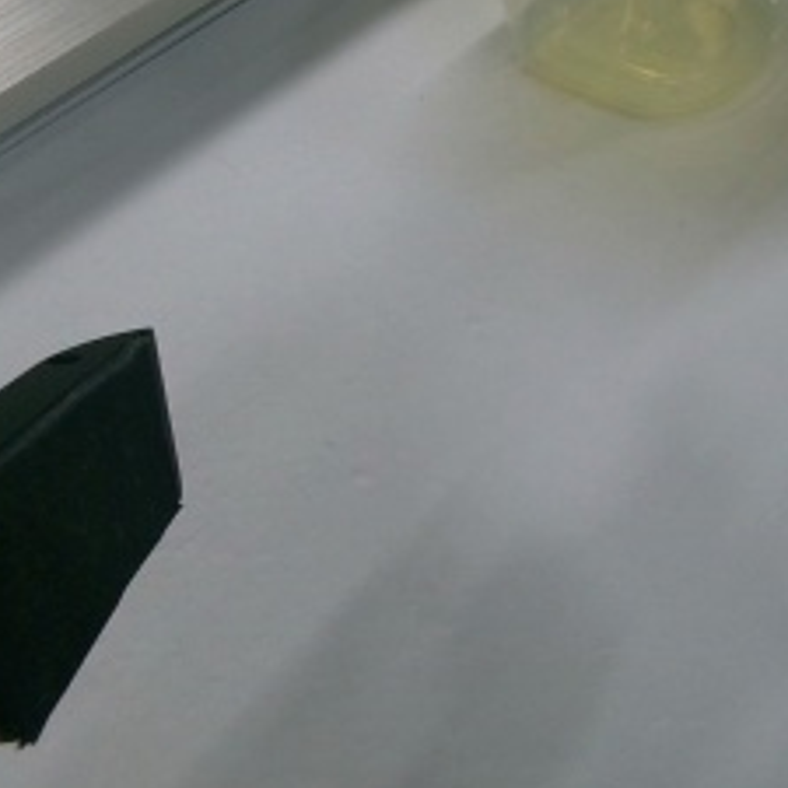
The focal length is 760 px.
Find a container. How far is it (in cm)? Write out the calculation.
Pixel: (653, 33)
Endpoints: (520, 42), (772, 42)
Apparent size = 772 − 520 = 252 px
True size ≈ 7.1 cm
Distance from the camera = focal length × true size ÷ apparent size = 760 × 7.1 ÷ 252 = 21.4 cm
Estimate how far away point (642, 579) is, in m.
0.138
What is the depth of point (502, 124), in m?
0.202
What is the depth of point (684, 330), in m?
0.165
